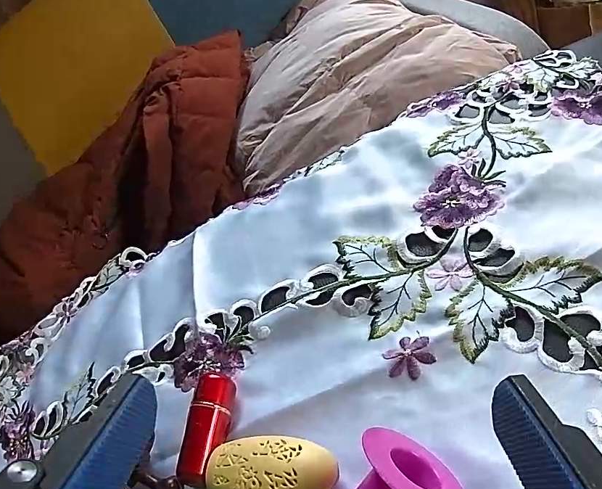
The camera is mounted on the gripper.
camera depth of the spot at (102, 389) - 32.6 cm
farther from lens, the spot at (413, 170) or the spot at (65, 57) - the spot at (65, 57)
distance camera to the spot at (137, 253) - 47.5 cm
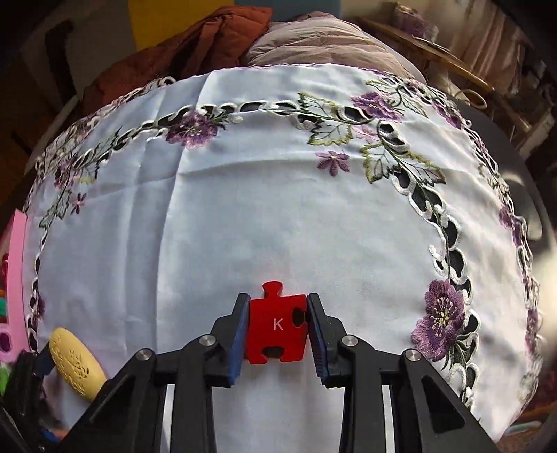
camera depth of the spot at (254, 244) - 13.9 cm
farther from lens, the spot at (237, 341) or the spot at (420, 304) - the spot at (420, 304)
distance camera to the spot at (162, 167) - 16.6 cm
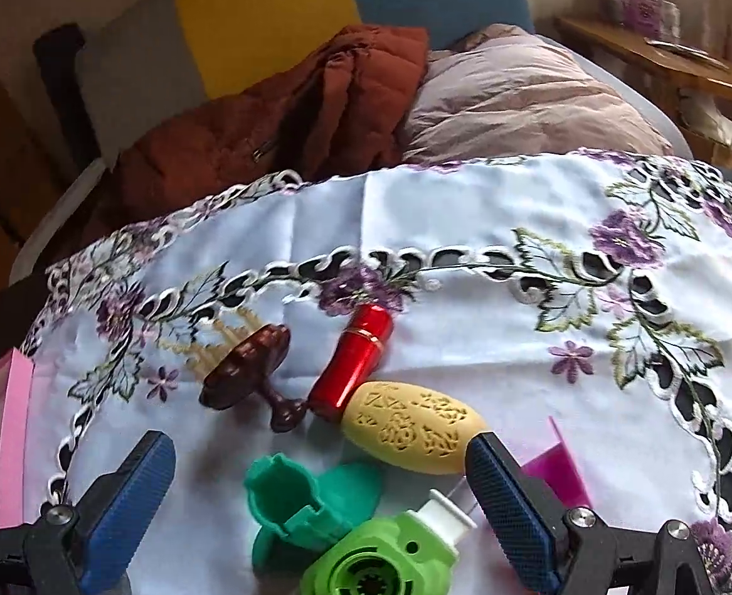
camera depth of the spot at (454, 440) - 16.2 cm
farther from lens, the spot at (410, 155) or the spot at (372, 360) - the spot at (410, 155)
distance camera to the spot at (286, 382) - 22.6 cm
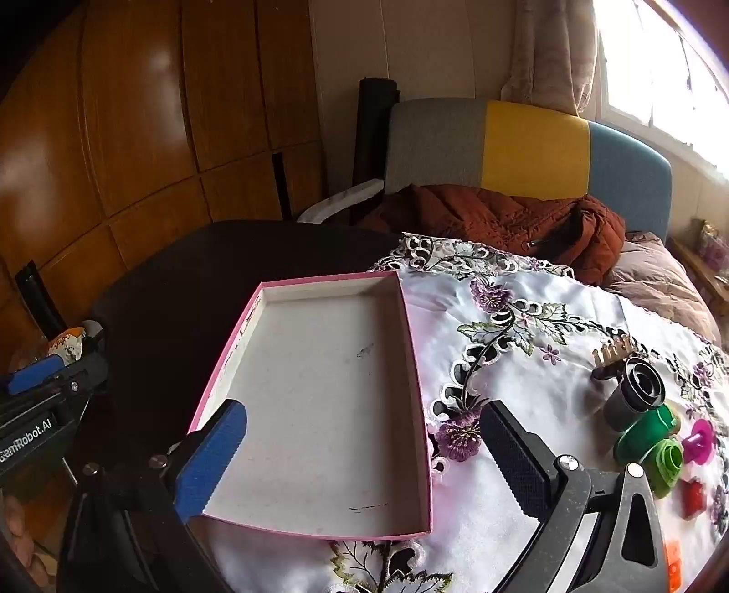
camera depth of the spot at (414, 174) - 92.2 cm
farther from lens, the spot at (362, 170) or the spot at (233, 392) - the spot at (362, 170)
distance camera to the spot at (480, 525) - 14.4 cm
